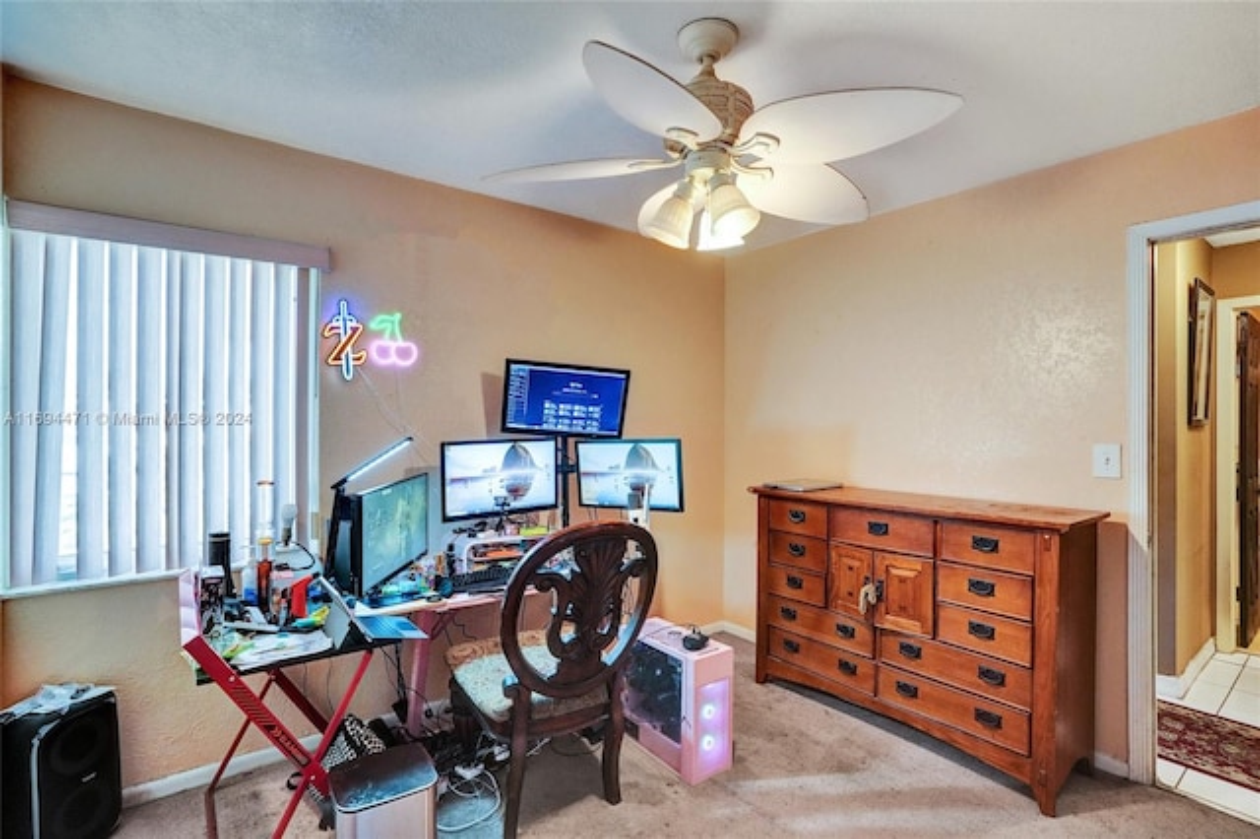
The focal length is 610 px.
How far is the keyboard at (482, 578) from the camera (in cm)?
245.1
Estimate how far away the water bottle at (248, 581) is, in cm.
210.5
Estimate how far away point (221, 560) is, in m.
2.105
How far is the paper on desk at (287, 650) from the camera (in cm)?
177.1
